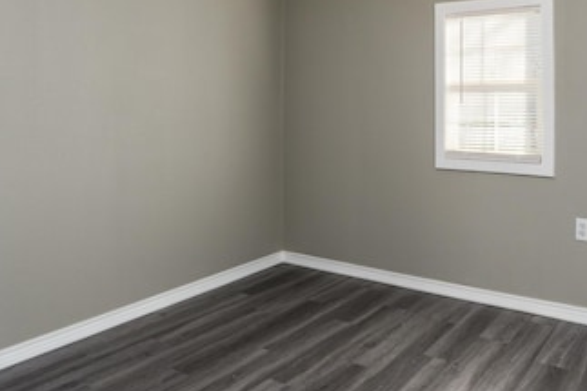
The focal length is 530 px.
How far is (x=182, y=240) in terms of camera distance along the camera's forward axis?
3655 millimetres

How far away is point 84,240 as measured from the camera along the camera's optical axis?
10.4 feet

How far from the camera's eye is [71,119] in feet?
9.91

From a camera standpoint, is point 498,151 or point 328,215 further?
point 328,215

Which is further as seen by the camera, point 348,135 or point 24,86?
point 348,135

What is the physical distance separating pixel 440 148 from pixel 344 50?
1.05m

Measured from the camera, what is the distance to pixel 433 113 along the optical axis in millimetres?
3340

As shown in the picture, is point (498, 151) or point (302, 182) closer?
point (498, 151)

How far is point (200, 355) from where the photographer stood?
9.51 feet

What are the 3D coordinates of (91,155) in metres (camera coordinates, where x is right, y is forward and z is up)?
(-1.06, 3.13, 0.24)

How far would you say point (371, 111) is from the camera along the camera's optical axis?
12.0ft

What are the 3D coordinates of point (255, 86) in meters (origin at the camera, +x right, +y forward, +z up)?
(-0.27, 3.97, 0.82)

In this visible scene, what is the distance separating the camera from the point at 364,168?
3.75 m

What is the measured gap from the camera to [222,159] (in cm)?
382

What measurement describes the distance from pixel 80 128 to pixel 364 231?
1.90m

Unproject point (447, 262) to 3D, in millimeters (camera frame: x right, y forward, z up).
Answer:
(1010, 3389, -432)

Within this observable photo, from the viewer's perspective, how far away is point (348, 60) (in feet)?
12.3

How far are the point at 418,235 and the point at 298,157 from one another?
3.81ft

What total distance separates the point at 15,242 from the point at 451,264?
7.83ft

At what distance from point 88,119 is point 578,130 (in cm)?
271

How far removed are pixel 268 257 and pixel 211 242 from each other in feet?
1.84
